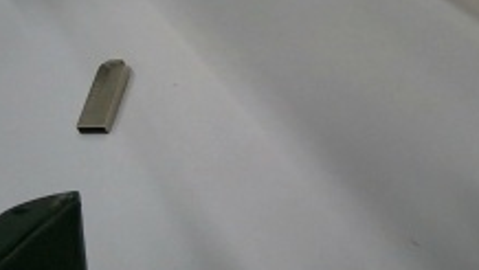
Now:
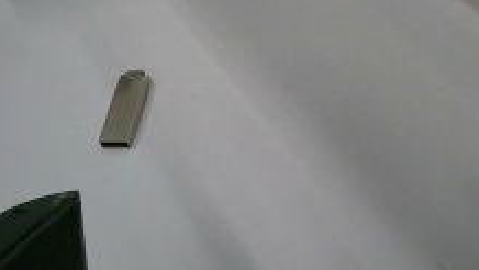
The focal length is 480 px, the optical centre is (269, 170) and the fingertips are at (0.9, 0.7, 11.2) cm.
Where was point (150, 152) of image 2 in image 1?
[129, 138]
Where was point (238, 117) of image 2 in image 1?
[217, 104]
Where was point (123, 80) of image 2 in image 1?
[102, 68]
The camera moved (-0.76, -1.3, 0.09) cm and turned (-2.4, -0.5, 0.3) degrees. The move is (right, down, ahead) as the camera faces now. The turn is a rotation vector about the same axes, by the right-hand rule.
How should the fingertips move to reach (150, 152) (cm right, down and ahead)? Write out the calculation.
Same point in image 1: (129, 138)
Lens distortion: small
With the camera's turn undone = (129, 138) rotated by (2.4, 0.5, -0.3) degrees = (133, 119)
Disparity in y = 119 - 152 = -33 px
Pixels from centre = 119 - 170 = -51 px
Depth = (focal length * move down - pixels from centre * move ahead) / disparity = (480 * (-1.3) - (-51) * 0.09) / (-33) = (-624 - (-4.59)) / (-33) = -619.41 / (-33) = 18.8 cm
Right of the camera = (x - centre x) * depth / focal length = (150 - 269) * 18.8 / 480 = -4.7 cm
Down from the camera = (y - centre y) * depth / focal length = (152 - 170) * 18.8 / 480 = -0.7 cm
Offset = (right, down, depth) - fingertips = (-4.7, -0.7, 18.8) - (0.9, 0.7, 11.2) = (-5.6, -1.4, 7.6) cm
Would closing now pinch that exact spot? no
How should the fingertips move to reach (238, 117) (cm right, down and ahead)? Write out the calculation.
Same point in image 1: (217, 104)
Lens distortion: small
With the camera's turn undone = (217, 104) rotated by (2.4, 0.5, -0.3) degrees = (221, 84)
Disparity in y = 84 - 117 = -33 px
Pixels from centre = 84 - 170 = -86 px
Depth = (focal length * move down - pixels from centre * move ahead) / disparity = (480 * (-1.3) - (-86) * 0.09) / (-33) = (-624 - (-7.74)) / (-33) = -616.26 / (-33) = 18.7 cm
Right of the camera = (x - centre x) * depth / focal length = (238 - 269) * 18.7 / 480 = -1.2 cm
Down from the camera = (y - centre y) * depth / focal length = (117 - 170) * 18.7 / 480 = -2.1 cm
Offset = (right, down, depth) - fingertips = (-1.2, -2.1, 18.7) - (0.9, 0.7, 11.2) = (-2.1, -2.8, 7.5) cm
Would closing now pinch that exact spot? no
